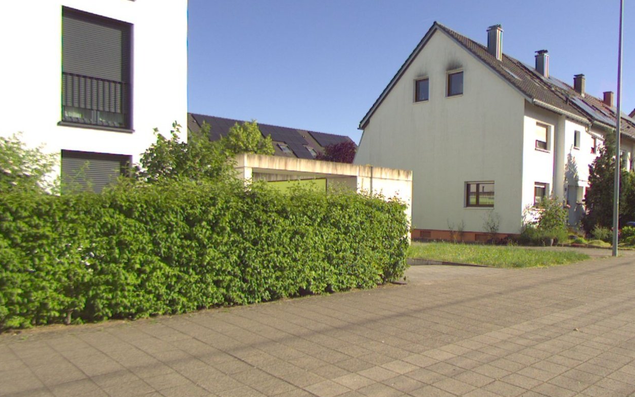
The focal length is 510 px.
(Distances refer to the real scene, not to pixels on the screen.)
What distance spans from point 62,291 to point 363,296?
3.91 meters

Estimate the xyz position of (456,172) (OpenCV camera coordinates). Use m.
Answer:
(7.03, -1.24, 25.04)

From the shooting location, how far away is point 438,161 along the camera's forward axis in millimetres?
25945

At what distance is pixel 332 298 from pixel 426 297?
1439mm

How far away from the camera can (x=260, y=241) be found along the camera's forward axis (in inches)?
285

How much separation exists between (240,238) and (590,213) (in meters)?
23.2

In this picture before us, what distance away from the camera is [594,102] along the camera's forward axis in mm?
32571

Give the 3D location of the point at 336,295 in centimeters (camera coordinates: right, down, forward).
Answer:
(30, 142, 765)

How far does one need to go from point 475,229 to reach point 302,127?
40.8m

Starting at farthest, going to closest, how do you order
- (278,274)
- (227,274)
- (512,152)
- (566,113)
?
(566,113) → (512,152) → (278,274) → (227,274)

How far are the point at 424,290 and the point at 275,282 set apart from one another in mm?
2510

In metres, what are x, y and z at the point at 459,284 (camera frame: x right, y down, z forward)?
(2.56, 1.49, 8.96)

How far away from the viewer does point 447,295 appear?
7.80 m

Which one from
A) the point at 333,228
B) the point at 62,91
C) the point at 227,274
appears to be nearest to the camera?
the point at 227,274

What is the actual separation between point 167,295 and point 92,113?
6.53 meters

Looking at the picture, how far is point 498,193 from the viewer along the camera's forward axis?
23.3 metres

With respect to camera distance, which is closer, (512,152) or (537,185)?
(512,152)

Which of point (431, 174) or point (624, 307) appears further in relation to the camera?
point (431, 174)

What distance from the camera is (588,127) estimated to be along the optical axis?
1029 inches

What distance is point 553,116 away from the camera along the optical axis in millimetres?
24338

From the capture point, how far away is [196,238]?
22.1 ft

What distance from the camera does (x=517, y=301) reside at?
7.53 metres

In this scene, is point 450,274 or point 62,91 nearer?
point 450,274
